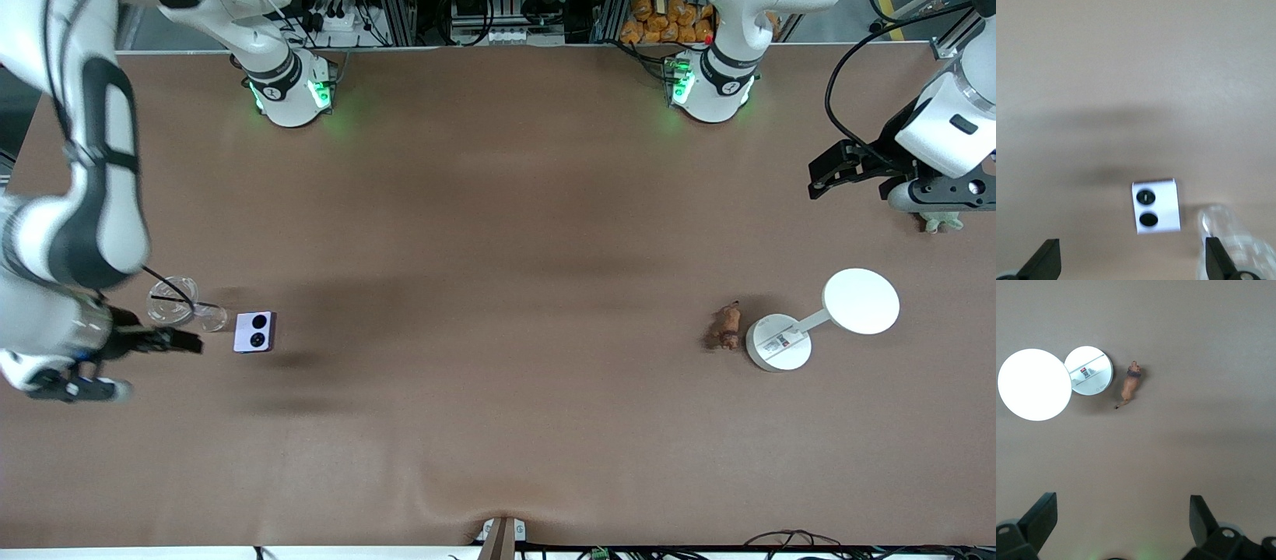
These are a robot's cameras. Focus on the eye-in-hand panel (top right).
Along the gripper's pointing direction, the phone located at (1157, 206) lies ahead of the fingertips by 236 mm.
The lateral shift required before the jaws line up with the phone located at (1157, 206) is 26 mm right.
